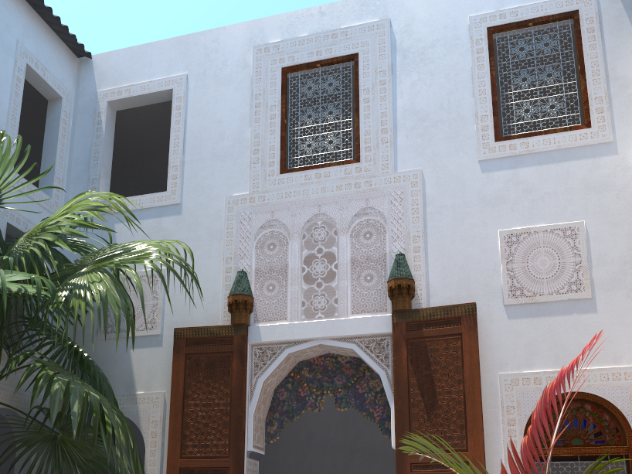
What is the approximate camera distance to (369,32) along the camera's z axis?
19.0 ft

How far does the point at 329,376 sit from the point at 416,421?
88 cm

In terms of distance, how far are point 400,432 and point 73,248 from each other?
2.63 metres

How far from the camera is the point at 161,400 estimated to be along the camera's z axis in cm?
500

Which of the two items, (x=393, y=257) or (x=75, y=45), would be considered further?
(x=75, y=45)

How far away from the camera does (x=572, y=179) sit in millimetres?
4843

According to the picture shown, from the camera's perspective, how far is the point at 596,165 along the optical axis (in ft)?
15.9

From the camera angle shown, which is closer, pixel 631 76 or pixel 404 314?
pixel 404 314

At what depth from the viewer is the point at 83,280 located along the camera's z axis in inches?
154

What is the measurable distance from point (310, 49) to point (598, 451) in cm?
382

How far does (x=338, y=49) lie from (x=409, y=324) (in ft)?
7.99

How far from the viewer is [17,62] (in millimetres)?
5726

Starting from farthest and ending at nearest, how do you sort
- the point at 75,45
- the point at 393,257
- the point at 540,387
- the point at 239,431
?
the point at 75,45 > the point at 393,257 > the point at 239,431 > the point at 540,387

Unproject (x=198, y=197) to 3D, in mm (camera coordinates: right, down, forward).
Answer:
(-954, -312, 5641)

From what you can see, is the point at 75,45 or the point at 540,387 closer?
the point at 540,387

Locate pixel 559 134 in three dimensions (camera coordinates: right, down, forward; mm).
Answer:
(1707, -695, 4995)

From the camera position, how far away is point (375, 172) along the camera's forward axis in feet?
17.3

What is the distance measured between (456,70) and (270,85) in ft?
4.89

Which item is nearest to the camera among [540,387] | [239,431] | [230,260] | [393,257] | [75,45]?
[540,387]

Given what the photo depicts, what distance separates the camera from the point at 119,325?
3.75 meters

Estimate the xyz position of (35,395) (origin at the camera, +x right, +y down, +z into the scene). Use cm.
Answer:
(-149, 83, 347)

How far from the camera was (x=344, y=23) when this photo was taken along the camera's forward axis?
5917 mm

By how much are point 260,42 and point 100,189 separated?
72.5 inches
